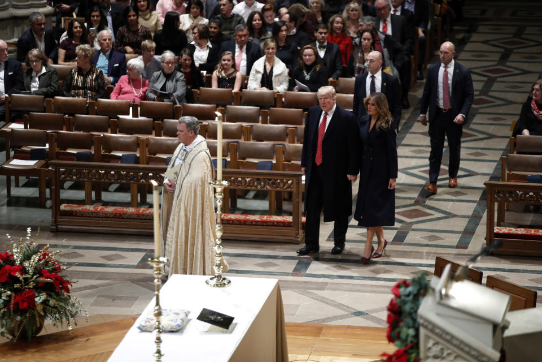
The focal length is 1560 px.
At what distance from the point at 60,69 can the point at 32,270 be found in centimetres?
1105

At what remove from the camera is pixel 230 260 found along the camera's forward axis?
1465cm

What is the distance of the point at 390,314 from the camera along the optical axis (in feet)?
18.6

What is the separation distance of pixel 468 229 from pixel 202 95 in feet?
15.8

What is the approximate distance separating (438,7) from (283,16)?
22.0 feet

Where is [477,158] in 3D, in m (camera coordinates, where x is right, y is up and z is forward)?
(2.67, 0.29, 20.09)

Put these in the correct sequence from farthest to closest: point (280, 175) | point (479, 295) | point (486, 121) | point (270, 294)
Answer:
point (486, 121) → point (280, 175) → point (270, 294) → point (479, 295)

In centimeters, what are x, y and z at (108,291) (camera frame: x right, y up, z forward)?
(-138, -94, 1327)

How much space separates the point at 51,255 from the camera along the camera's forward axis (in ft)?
35.4

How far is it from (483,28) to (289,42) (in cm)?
1200

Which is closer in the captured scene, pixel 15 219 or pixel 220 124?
pixel 220 124

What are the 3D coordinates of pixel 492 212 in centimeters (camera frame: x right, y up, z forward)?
(211, -30, 1484)

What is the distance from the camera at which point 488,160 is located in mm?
19875

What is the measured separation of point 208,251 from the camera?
12445 millimetres

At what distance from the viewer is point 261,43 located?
21.2 meters

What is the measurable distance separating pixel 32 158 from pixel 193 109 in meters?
1.99

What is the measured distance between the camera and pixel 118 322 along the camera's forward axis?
11203 millimetres

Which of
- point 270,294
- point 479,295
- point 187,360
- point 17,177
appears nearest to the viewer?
point 479,295

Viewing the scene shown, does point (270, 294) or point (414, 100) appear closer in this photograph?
point (270, 294)

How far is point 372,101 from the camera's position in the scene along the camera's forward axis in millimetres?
13664

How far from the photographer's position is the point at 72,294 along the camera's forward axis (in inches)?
518

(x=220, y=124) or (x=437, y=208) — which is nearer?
(x=220, y=124)

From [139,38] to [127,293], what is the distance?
9934 mm
